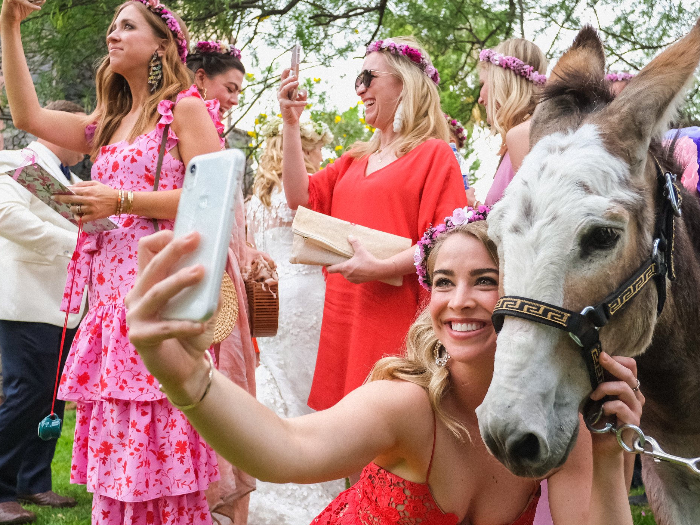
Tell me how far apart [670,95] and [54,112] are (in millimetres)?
2610

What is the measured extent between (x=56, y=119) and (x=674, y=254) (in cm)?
264

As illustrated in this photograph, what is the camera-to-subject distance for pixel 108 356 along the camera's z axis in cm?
291

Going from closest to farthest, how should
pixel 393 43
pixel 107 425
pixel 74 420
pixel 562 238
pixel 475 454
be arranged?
pixel 562 238 → pixel 475 454 → pixel 107 425 → pixel 393 43 → pixel 74 420

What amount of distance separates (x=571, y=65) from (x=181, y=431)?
1.99m

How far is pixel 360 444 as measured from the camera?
1.78 m

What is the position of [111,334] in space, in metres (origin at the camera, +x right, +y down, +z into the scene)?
(-0.94, 0.28, 2.93)

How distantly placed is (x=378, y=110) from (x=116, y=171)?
4.15 feet

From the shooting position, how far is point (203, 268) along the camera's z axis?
1089 mm

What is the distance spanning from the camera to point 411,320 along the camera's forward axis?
3.25 meters

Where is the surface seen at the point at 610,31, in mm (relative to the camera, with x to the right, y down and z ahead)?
(2223, -1965, 6240)

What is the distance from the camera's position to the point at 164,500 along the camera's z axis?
2911 mm

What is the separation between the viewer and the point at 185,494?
2.93m

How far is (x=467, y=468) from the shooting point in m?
2.08

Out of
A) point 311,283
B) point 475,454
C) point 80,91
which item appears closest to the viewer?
point 475,454

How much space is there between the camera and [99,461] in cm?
291

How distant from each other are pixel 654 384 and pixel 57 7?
5037 mm

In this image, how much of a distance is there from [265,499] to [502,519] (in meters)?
2.56

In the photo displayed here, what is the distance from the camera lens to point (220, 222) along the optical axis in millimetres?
1097

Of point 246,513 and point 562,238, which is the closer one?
point 562,238

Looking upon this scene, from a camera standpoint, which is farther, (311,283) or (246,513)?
(311,283)

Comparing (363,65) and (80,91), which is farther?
(80,91)

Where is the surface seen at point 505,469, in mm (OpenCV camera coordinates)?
(451, 600, 2138)
